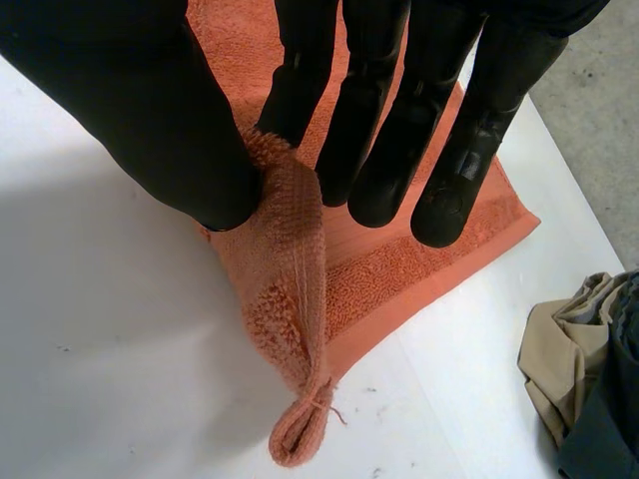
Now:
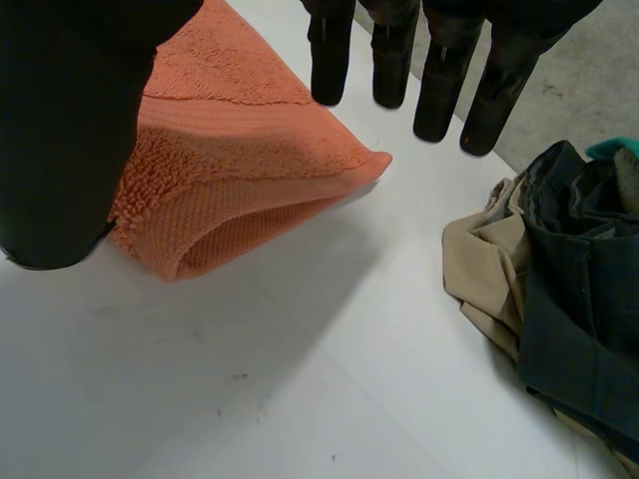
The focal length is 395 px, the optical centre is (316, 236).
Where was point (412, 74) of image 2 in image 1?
[549, 132]
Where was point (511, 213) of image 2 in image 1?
[600, 320]
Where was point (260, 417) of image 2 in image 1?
[376, 421]
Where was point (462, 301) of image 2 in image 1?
[529, 379]
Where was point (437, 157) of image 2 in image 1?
[547, 232]
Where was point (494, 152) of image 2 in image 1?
[605, 234]
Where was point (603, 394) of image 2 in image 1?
out of view
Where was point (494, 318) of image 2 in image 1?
[552, 404]
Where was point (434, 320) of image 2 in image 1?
[502, 387]
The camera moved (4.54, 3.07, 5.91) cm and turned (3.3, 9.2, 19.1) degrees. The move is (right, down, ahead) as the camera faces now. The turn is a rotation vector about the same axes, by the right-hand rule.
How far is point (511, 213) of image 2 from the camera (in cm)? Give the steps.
Match in image 1: (600, 320)
Lens distortion: small
Without the rotation = (600, 320) rotated by (-3.3, -9.2, -19.1) degrees = (529, 255)
Disparity in y = 255 - 213 = 42 px
Pixels from centre = 255 - 236 = 19 px
Depth = (focal length * move down - pixels from centre * move ahead) / disparity = (395 * 3.07 - 19 * 5.91) / 42 = (1212.65 - 112.29) / 42 = 1100.36 / 42 = 26.2 cm
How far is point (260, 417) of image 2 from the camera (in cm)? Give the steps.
Match in image 1: (376, 421)
Lens distortion: small
Without the rotation = (376, 421) rotated by (-3.3, -9.2, -19.1) degrees = (375, 425)
Disparity in x = 375 - 260 = 115 px
Pixels from centre = 375 - 316 = 59 px
Depth = (focal length * move right - pixels from centre * move ahead) / disparity = (395 * 4.54 - 59 * 5.91) / 115 = (1793.3 - 348.69) / 115 = 1444.61 / 115 = 12.6 cm
